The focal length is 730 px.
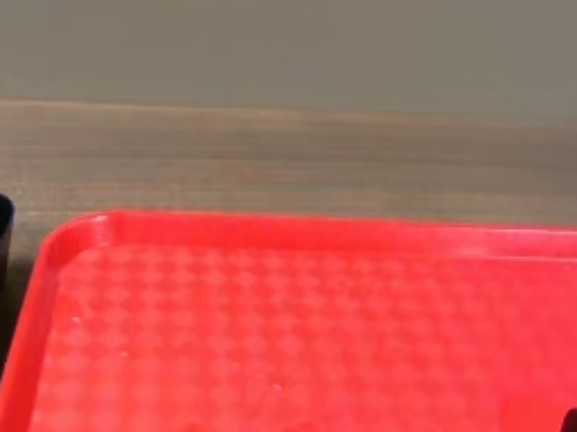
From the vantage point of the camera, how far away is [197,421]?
0.32m

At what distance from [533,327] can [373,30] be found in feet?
0.98

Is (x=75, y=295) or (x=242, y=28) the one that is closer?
(x=75, y=295)

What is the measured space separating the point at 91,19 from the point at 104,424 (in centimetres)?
36.8

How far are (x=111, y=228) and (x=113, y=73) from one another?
0.732ft

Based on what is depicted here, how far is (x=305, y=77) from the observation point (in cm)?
62.2

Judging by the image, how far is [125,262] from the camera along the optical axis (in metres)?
0.41

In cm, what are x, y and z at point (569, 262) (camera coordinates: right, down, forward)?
(16.6, 2.7, 46.6)

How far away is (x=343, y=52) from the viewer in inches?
24.23

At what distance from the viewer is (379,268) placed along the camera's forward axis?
0.43 meters

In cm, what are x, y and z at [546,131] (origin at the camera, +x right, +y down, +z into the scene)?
(21.1, -7.1, 63.9)

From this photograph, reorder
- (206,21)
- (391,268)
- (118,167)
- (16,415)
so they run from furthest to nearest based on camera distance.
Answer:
(206,21)
(118,167)
(391,268)
(16,415)

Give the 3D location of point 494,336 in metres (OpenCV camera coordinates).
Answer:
(0.104, 0.062, 0.395)

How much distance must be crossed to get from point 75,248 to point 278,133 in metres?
0.22

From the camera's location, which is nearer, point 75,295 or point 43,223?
point 75,295

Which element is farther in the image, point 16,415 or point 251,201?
point 251,201

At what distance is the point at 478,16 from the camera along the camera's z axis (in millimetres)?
616

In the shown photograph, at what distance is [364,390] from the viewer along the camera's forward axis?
13.77 inches

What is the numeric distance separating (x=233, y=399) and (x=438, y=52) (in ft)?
1.30

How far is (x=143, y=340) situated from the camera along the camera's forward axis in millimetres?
355

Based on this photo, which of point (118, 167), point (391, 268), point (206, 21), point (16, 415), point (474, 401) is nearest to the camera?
point (16, 415)

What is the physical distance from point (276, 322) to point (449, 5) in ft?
1.14

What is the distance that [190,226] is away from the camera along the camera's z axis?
424 mm
